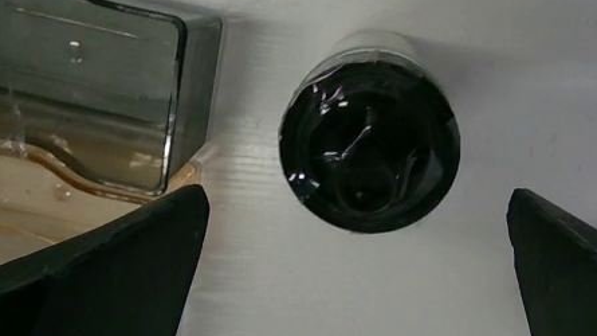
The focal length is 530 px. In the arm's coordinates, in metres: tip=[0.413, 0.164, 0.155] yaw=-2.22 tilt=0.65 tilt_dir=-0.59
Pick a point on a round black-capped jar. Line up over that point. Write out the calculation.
Round black-capped jar: pixel (369, 141)
Where the gripper would land: (361, 176)
Offset right in the picture ≈ 0.003 m
Offset up in the picture ≈ 0.011 m
Picture right, in the arm's axes = (cos(yaw), sin(yaw)) = (cos(-2.22), sin(-2.22)) = (-0.605, -0.797)
Picture up, in the arm's axes = (-sin(yaw), cos(yaw)) = (0.797, -0.605)
Move = offset right × picture right + offset up × picture up = 0.003 × (-0.605, -0.797) + 0.011 × (0.797, -0.605) = (0.007, -0.009) m
New position = tip + move = (0.413, 0.164) + (0.007, -0.009) = (0.420, 0.155) m
Distance to move = √(0.007² + (-0.009)²) = 0.011 m
Already lined up (within 0.02 m)? 0.011 < 0.02, so yes
